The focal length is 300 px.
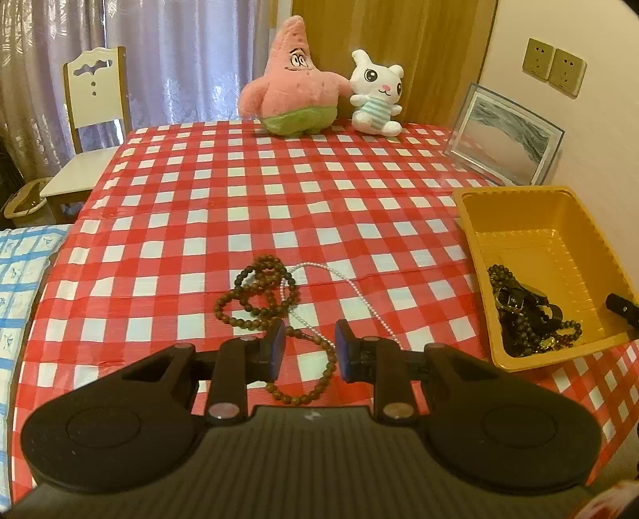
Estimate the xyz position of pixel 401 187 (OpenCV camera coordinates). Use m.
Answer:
(0.144, -0.104, 0.453)

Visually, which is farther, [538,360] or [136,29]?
[136,29]

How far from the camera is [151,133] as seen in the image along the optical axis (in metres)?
0.53

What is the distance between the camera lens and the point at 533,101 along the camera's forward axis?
1.463 feet

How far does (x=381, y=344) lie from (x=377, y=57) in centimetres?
64.7

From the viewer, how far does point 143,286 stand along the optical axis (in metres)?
0.28

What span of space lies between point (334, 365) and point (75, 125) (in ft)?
5.44

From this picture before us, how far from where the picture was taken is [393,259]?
1.118 ft

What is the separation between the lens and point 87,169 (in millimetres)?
1051

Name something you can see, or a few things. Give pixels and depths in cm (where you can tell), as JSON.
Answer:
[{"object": "yellow tray", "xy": [558, 223], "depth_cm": 33.5}, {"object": "white bunny plush", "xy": [376, 99], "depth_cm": 52.5}, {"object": "thin white pearl strand", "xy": [353, 286]}, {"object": "brown bead necklace", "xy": [255, 295]}, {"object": "pink star plush", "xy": [295, 87], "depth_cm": 46.1}, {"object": "white chair", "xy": [92, 119], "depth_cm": 107.0}]

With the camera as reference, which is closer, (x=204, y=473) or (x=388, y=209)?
(x=204, y=473)

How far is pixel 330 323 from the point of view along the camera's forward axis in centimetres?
27.6

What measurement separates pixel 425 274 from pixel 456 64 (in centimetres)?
58.5

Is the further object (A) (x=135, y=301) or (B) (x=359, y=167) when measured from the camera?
(B) (x=359, y=167)

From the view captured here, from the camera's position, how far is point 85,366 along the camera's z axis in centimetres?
20.3

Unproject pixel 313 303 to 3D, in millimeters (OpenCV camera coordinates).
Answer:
(2, 50, 291)

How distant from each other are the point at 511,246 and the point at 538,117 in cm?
28.4

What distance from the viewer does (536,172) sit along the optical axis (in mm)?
425
